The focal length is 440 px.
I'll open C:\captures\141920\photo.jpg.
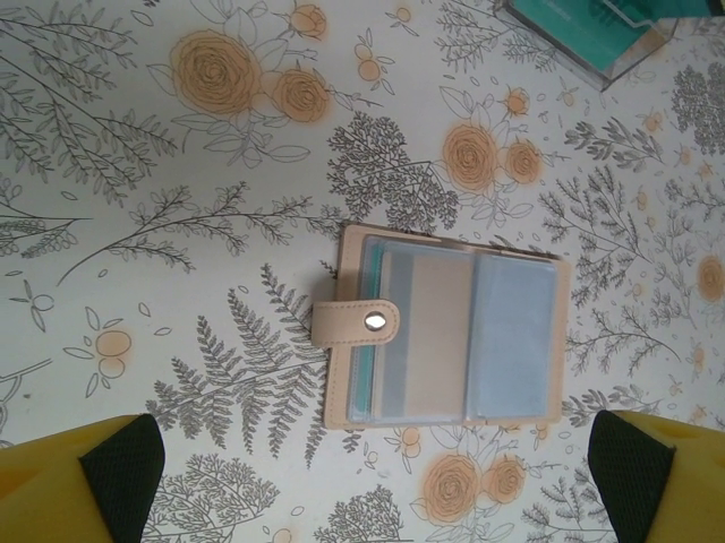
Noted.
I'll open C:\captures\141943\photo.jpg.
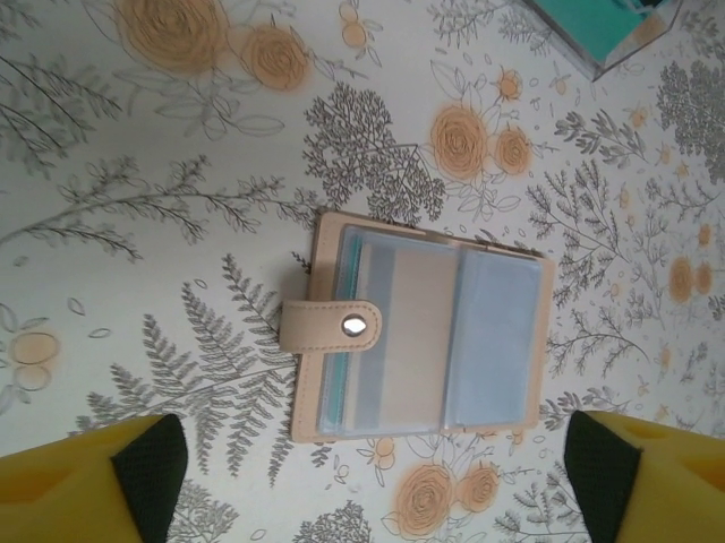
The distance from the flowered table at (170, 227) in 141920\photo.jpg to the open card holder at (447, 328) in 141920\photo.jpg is one hundred forty-nine millimetres.
